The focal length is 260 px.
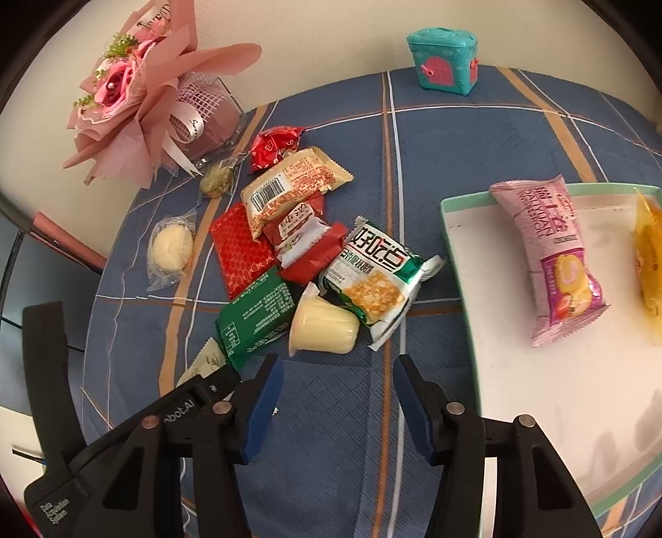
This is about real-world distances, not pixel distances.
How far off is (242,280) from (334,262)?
89 mm

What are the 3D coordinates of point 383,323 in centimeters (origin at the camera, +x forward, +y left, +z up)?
(14.1, -2.7, -1.8)

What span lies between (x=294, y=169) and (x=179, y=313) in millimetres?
191

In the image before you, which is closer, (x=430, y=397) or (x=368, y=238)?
(x=430, y=397)

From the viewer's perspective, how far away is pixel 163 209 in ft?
1.183

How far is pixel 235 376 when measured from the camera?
0.544ft

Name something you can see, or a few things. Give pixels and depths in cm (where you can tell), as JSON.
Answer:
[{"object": "yellow packet", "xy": [650, 265]}, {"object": "pale pudding cup", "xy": [323, 327], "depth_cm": 14.8}, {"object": "blue plaid cloth", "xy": [476, 137], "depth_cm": 18.9}, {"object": "green-and-white packet", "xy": [377, 277], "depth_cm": 14.7}, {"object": "teal box", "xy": [445, 60]}, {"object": "pink packet", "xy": [546, 257], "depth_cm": 10.5}]

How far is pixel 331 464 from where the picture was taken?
14.1 centimetres

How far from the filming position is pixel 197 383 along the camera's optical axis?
0.336 feet

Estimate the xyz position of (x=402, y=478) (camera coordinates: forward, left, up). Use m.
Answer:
(0.123, -0.041, -0.116)

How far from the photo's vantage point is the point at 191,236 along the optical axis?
0.872 feet

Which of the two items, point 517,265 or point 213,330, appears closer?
point 517,265

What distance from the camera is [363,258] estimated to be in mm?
158

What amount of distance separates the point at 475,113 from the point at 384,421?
312 millimetres

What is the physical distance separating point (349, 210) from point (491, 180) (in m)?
0.128

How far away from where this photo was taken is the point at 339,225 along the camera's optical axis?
158 millimetres

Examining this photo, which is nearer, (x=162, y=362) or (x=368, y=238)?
(x=368, y=238)

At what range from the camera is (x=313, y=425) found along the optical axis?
15.5cm
